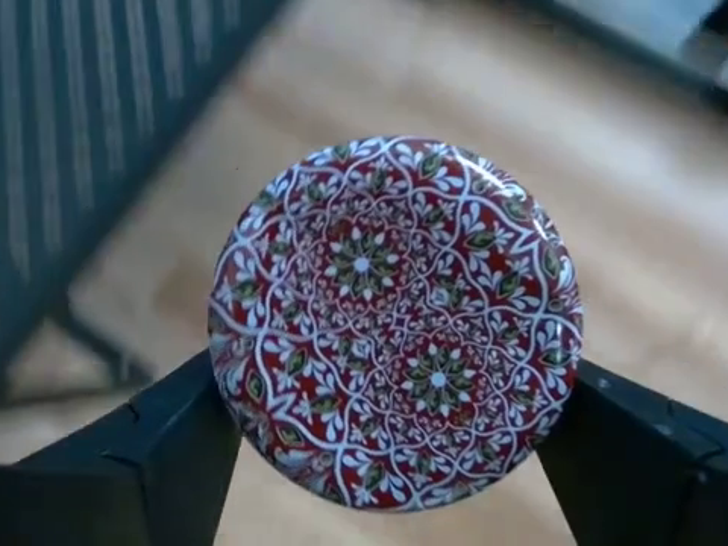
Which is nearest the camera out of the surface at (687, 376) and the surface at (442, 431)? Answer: The surface at (442, 431)
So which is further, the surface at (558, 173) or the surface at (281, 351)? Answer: The surface at (558, 173)
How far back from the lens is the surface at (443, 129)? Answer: 0.31 metres
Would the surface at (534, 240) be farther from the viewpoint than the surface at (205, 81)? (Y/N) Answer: N
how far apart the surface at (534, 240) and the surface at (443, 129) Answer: 0.25 metres
